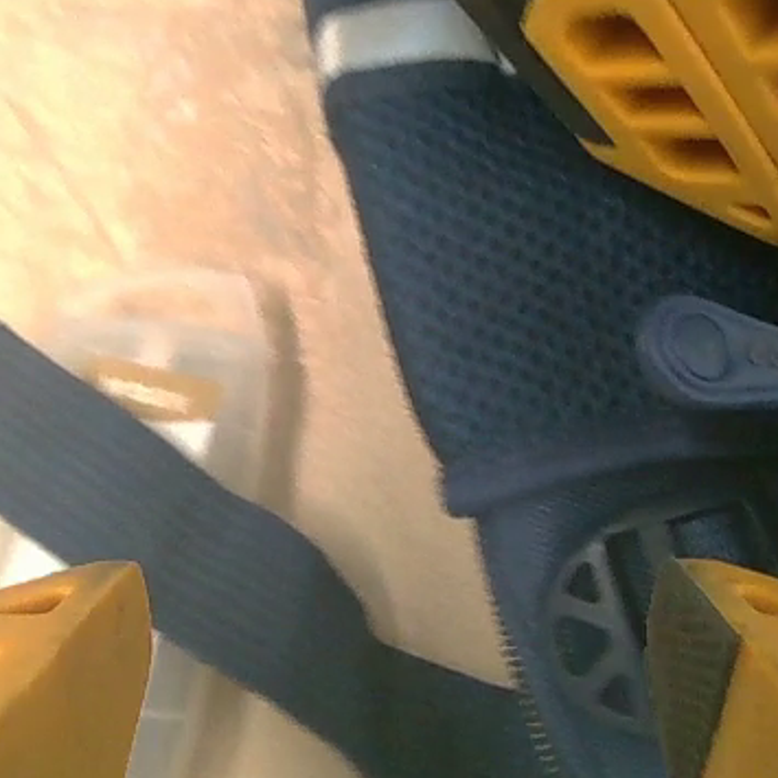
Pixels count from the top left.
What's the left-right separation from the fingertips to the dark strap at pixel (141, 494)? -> For the dark strap at pixel (141, 494): 0.041 m to the left.
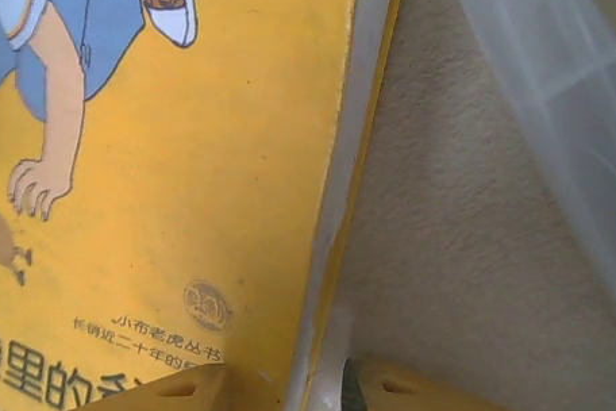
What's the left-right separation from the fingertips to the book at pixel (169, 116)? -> For the book at pixel (169, 116): 0.019 m to the left.
